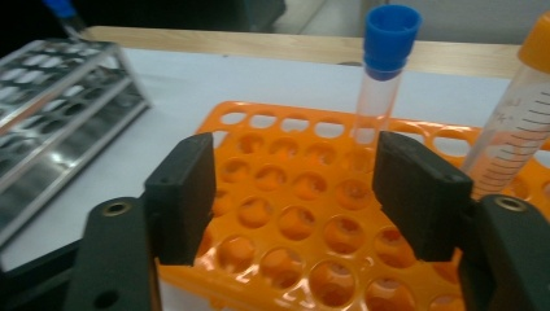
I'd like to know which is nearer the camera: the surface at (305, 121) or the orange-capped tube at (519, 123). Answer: The orange-capped tube at (519, 123).
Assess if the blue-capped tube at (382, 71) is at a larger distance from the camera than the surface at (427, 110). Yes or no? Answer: No.
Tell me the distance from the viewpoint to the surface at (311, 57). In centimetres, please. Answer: 36.4 cm.
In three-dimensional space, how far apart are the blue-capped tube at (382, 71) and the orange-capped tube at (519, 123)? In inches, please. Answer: 1.7 in.
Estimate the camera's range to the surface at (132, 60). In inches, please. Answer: 15.4 in.
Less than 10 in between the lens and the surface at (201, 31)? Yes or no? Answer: No.
